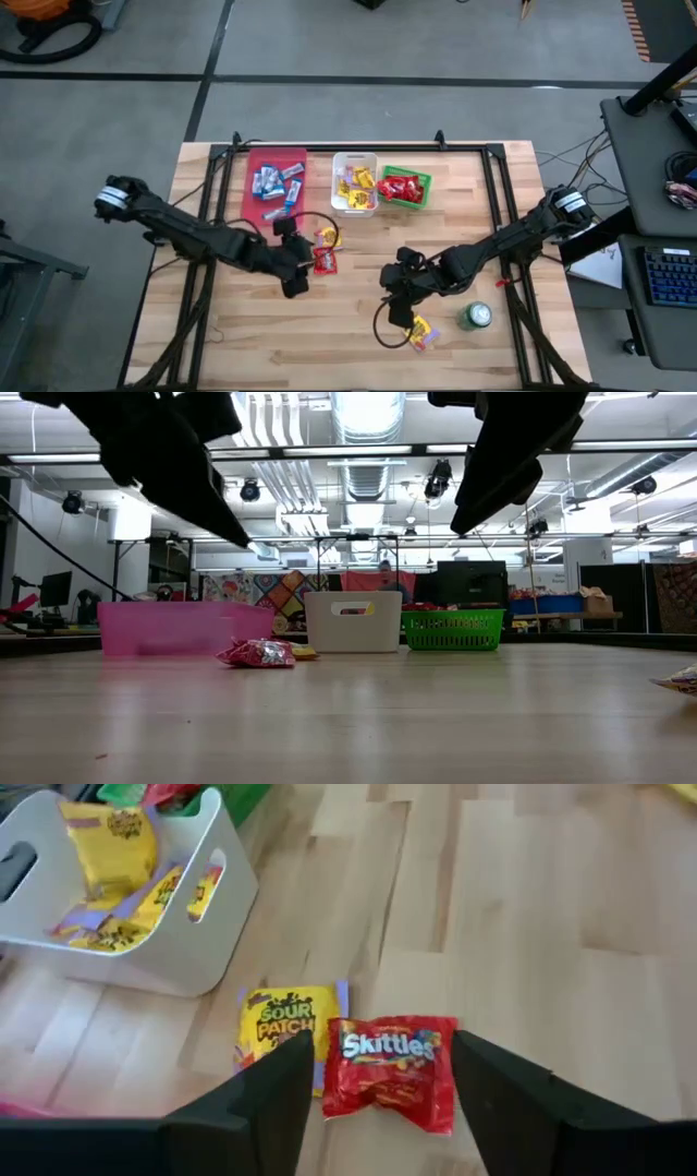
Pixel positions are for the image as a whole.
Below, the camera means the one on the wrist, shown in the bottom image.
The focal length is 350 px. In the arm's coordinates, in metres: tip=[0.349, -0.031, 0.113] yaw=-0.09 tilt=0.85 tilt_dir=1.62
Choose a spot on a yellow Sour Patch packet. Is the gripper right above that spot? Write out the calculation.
Yellow Sour Patch packet: pixel (285, 1024)
Going straight down, the gripper lands at: (399, 1102)
Error right in the image ≈ -0.071 m
Error up in the image ≈ 0.051 m
Image right, in the arm's axes = (cos(yaw), sin(yaw)) = (cos(-0.09), sin(-0.09)) = (0.996, -0.090)
Image up, in the arm's axes = (-sin(yaw), cos(yaw)) = (0.090, 0.996)
Move = error right * image right + error up * image up = -0.071 * (0.996, -0.090) + 0.051 * (0.090, 0.996) = (-0.066, 0.057) m
New position = tip + move = (0.349, -0.031) + (-0.066, 0.057) = (0.283, 0.026) m
Distance to move = sqrt((-0.066)^2 + 0.057^2) = 0.087 m
Lined up (within 0.02 m)? 0.087 >= 0.02, so no
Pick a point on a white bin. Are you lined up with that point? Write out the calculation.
White bin: pixel (207, 947)
Going straight down, the gripper lands at: (399, 1102)
Error right in the image ≈ -0.127 m
Error up in the image ≈ 0.104 m
Image right, in the arm's axes = (cos(yaw), sin(yaw)) = (cos(-0.09), sin(-0.09)) = (0.996, -0.090)
Image up, in the arm's axes = (-sin(yaw), cos(yaw)) = (0.090, 0.996)
Move = error right * image right + error up * image up = -0.127 * (0.996, -0.090) + 0.104 * (0.090, 0.996) = (-0.117, 0.115) m
New position = tip + move = (0.349, -0.031) + (-0.117, 0.115) = (0.232, 0.084) m
Distance to move = sqrt((-0.117)^2 + 0.115^2) = 0.164 m
Lined up (within 0.02 m)? 0.164 >= 0.02, so no
